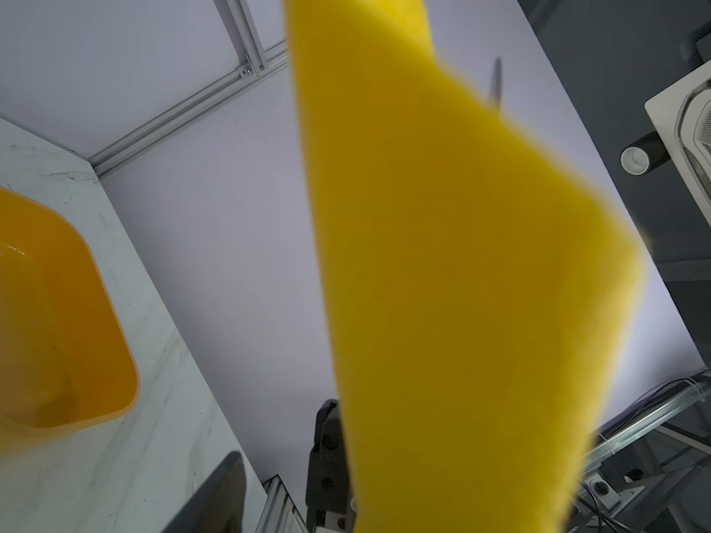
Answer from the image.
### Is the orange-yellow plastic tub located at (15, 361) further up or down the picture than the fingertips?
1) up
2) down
1

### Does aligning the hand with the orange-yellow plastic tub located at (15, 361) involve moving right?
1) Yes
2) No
2

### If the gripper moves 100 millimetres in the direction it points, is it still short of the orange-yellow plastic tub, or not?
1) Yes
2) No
1

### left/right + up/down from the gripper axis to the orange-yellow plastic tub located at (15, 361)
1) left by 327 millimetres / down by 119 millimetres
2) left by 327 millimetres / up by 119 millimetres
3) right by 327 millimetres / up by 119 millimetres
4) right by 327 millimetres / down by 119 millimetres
1

